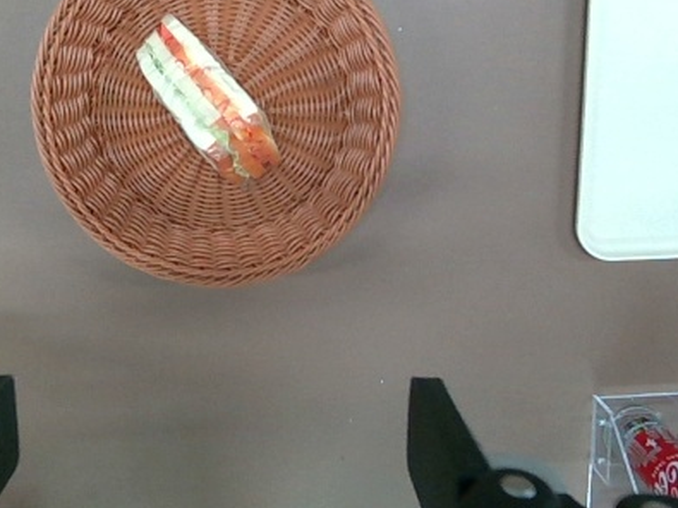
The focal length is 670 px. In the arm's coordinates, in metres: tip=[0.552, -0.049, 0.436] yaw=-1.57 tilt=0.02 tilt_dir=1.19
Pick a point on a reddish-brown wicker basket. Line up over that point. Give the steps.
Reddish-brown wicker basket: pixel (287, 19)
Where the gripper would land: (257, 165)
Gap right in the picture ≈ 0.026 m
Gap up in the picture ≈ 0.116 m
Picture right, in the arm's axes = (cos(yaw), sin(yaw)) = (cos(-1.57), sin(-1.57)) = (0.001, -1.000)
Picture up, in the arm's axes = (-sin(yaw), cos(yaw)) = (1.000, 0.001)
Move = gap right * picture right + gap up * picture up = 0.026 * (0.001, -1.000) + 0.116 * (1.000, 0.001) = (0.116, -0.026) m
Target = tip + move = (0.552, -0.049) + (0.116, -0.026) = (0.668, -0.075) m
Length of the move = sqrt(0.116^2 + (-0.026)^2) = 0.119 m
Lined up before moving (within 0.02 m)? 0.119 >= 0.02, so no
